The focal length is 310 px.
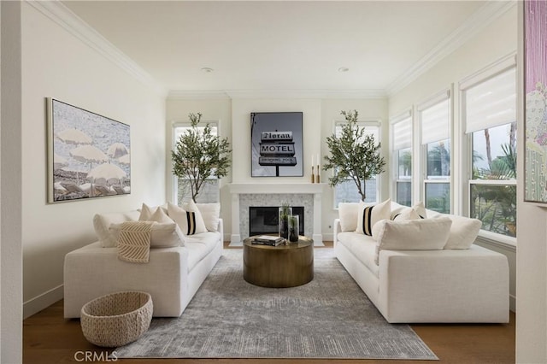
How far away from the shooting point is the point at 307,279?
3.41 metres

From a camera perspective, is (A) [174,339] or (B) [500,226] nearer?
(A) [174,339]

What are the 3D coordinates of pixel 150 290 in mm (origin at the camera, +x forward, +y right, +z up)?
(2527, -1007, -887)

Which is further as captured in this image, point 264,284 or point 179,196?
point 179,196

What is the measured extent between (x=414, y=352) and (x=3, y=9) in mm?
2677

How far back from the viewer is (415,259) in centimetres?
243

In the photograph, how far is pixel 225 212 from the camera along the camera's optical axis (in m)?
5.95

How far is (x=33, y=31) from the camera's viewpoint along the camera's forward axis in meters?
2.73

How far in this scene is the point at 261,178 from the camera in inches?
229

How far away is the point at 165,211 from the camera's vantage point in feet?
13.1

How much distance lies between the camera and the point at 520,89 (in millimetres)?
1404

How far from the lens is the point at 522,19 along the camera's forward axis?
1382mm

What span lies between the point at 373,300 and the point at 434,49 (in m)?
3.15

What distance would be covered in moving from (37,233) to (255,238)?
2.09 meters

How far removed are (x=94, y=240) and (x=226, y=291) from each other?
1.72m

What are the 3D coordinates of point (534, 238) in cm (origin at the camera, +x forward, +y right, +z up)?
(135, 114, -25)

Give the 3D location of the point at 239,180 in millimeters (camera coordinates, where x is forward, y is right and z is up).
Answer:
(5816, -638, 24)

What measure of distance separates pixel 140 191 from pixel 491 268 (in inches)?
178

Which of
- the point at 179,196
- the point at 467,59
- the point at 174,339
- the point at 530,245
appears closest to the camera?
the point at 530,245

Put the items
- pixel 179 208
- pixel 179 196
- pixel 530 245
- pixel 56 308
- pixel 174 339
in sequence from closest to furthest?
1. pixel 530 245
2. pixel 174 339
3. pixel 56 308
4. pixel 179 208
5. pixel 179 196

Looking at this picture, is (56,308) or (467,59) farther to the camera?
(467,59)

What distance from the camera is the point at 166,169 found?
5.95 meters

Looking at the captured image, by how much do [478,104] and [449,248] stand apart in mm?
1668
